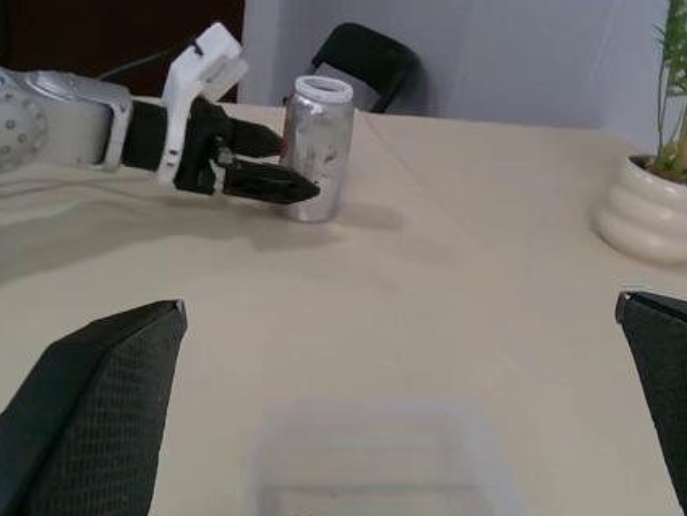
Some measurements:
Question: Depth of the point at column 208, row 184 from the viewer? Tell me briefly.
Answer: Roughly 452mm from the viewpoint.

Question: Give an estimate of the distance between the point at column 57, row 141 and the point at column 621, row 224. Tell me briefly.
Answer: Roughly 466mm.

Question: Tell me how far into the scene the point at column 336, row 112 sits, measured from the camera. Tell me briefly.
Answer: About 478mm.

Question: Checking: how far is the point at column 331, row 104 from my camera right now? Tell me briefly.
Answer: I'd say 474mm.

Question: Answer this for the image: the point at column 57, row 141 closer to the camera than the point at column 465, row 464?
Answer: no

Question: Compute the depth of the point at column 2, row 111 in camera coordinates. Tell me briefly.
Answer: Close to 363mm.

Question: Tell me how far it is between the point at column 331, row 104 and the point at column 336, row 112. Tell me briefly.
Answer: My estimate is 7mm.

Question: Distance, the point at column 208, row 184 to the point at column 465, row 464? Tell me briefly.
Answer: Straight line: 262mm.

